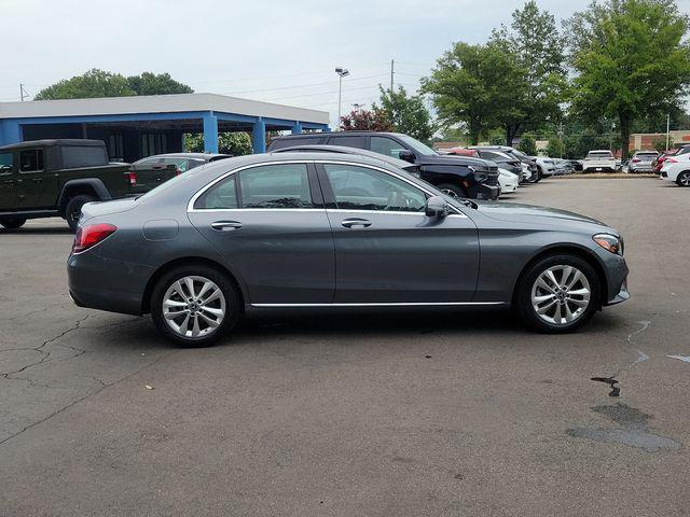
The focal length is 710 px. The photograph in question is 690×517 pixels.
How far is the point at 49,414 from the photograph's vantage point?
4.66 m

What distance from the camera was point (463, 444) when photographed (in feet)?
13.3

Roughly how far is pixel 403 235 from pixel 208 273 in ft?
5.61

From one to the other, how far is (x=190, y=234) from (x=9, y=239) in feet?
33.5

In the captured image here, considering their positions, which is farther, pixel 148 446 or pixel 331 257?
pixel 331 257

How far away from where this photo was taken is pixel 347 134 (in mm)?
15352

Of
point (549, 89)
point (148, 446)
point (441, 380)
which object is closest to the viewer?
point (148, 446)

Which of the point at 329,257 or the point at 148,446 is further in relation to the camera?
the point at 329,257

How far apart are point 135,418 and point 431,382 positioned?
6.70 ft

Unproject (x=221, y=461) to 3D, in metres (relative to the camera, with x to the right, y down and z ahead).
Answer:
(-0.67, 1.11, 3.89)

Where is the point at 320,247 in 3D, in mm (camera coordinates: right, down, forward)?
(-209, -98, 6148)

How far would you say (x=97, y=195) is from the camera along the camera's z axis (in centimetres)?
1449

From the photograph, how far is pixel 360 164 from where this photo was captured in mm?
6375

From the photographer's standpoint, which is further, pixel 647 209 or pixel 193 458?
pixel 647 209

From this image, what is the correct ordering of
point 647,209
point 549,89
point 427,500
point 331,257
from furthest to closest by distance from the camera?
point 549,89, point 647,209, point 331,257, point 427,500

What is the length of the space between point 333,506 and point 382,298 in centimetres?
297

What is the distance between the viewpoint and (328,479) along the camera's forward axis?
3646mm

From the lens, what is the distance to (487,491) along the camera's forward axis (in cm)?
350

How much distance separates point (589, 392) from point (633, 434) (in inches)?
28.3

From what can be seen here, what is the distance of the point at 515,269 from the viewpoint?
6.21 metres

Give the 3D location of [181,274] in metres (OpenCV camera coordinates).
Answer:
(-1.39, 0.13, 6.07)

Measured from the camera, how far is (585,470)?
371 centimetres

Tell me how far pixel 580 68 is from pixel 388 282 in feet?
156
